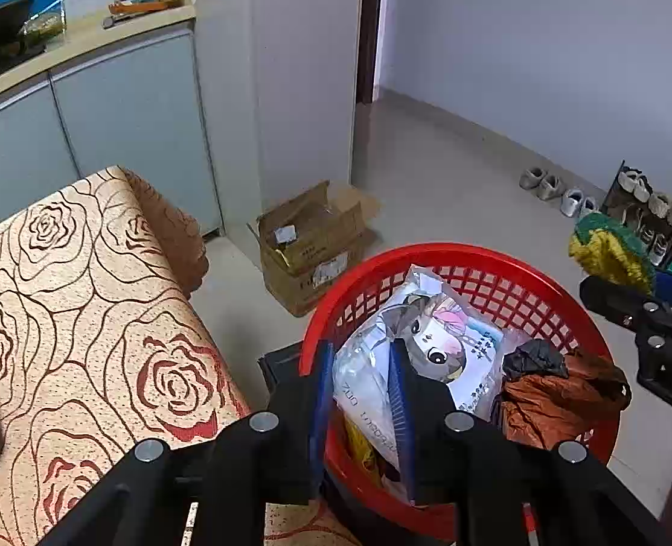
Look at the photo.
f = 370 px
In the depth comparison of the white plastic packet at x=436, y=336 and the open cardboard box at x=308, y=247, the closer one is the white plastic packet.
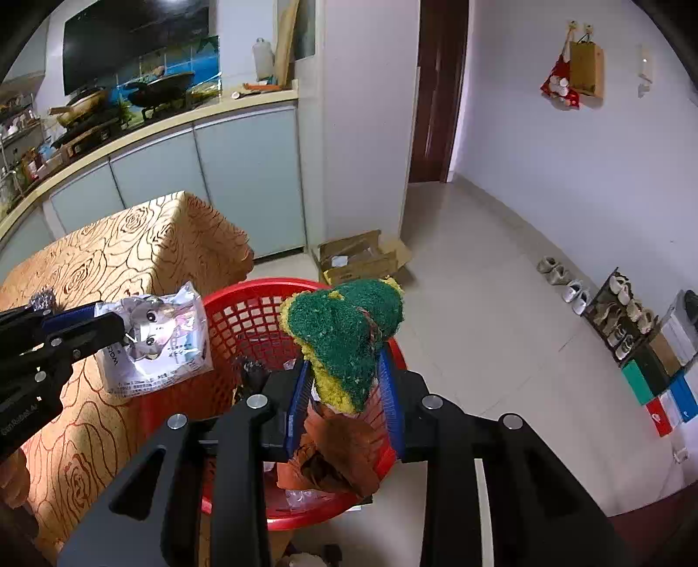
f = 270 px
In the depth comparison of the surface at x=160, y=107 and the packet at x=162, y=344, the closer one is the packet at x=162, y=344.
